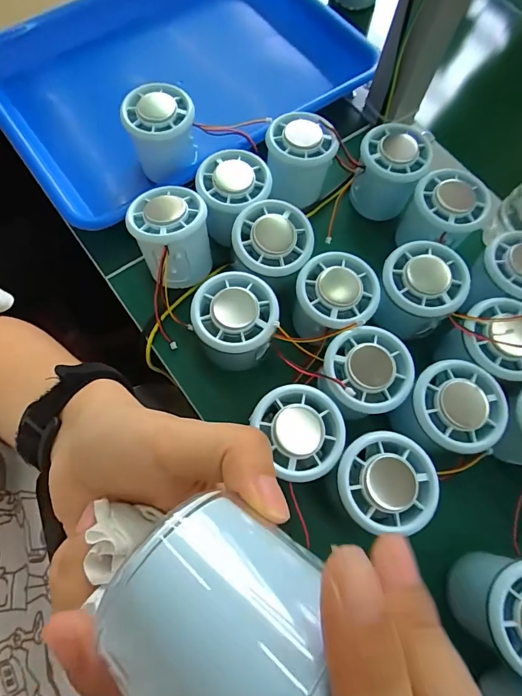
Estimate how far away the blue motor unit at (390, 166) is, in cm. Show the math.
Edges: (403, 124), (379, 221)
Physical size ≈ 8.5 cm
Apparent size = √((403 − 379)² + (221 − 124)²) = 100 px
Focal length ≈ 390 px
Distance = focal length × physical size / apparent size = 390 × 8.5 / 100 = 33.1 cm
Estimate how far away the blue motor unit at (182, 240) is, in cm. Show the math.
Edges: (171, 186), (171, 289)
Physical size ≈ 7.8 cm
Apparent size = 289 − 186 = 103 px
Distance = focal length × physical size / apparent size = 390 × 7.8 / 103 = 29.5 cm
